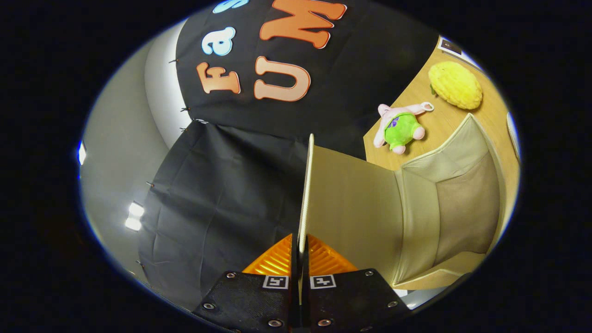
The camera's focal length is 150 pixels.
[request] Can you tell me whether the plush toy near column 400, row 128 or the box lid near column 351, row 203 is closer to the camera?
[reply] The box lid is closer to the camera.
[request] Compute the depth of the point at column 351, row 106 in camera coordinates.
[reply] Roughly 691 mm.
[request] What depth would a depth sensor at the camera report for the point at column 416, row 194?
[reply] 219 mm from the camera.
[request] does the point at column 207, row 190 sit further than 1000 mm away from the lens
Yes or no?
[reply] No
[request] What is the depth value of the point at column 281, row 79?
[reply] Estimated at 612 mm.
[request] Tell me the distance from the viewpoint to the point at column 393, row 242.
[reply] Around 175 mm.
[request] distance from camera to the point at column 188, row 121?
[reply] The depth is 1008 mm.
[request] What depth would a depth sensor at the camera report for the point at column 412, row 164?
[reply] I'd estimate 224 mm.
